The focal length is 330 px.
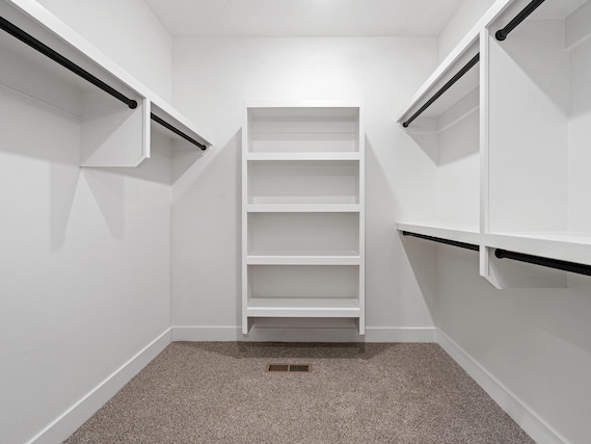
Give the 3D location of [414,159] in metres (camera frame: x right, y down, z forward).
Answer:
(0.92, -0.48, 2.52)

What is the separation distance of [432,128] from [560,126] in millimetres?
1319

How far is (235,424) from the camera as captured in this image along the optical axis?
156 centimetres

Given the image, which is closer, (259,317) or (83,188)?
(83,188)

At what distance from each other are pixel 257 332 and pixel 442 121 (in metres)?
2.10

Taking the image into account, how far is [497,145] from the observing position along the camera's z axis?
3.97 ft

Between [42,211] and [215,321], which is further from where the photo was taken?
[215,321]

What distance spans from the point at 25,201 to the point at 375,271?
83.4 inches

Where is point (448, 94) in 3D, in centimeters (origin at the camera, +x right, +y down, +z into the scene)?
(90, -75, 192)

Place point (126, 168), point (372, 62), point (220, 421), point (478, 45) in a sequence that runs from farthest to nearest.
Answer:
point (372, 62) → point (126, 168) → point (220, 421) → point (478, 45)

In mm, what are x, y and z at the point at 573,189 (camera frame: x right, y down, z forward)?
(1025, -119, 1191)

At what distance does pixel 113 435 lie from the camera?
1503 mm

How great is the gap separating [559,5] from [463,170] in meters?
1.08

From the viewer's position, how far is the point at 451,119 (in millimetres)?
2240

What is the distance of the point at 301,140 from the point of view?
2.53 m

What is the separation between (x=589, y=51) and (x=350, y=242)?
1713mm

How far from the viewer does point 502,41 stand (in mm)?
1206

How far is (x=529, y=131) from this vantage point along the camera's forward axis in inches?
47.8

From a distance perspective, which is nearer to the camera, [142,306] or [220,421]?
[220,421]

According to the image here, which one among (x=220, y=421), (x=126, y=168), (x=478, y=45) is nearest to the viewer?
(x=478, y=45)

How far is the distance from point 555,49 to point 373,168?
1.39 metres

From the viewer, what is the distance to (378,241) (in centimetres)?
254

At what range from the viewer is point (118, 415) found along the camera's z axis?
5.39ft
